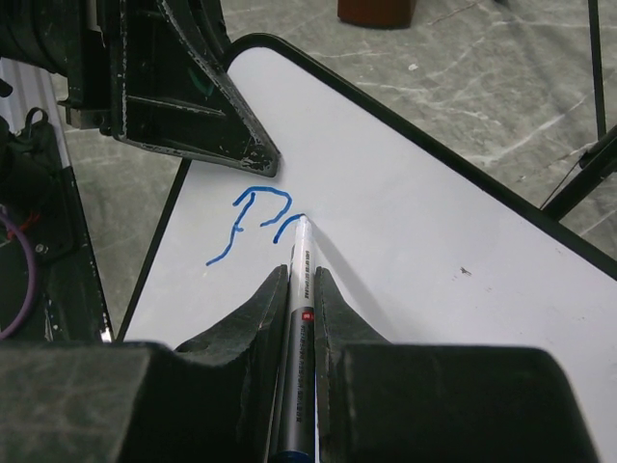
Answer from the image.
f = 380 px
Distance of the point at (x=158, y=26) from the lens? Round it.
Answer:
18 cm
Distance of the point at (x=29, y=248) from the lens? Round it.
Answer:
43 cm
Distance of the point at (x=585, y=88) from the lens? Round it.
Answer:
41 cm
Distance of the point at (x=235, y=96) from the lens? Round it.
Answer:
18 cm
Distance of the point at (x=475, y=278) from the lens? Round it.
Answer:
17 cm
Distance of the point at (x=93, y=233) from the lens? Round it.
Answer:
44 cm
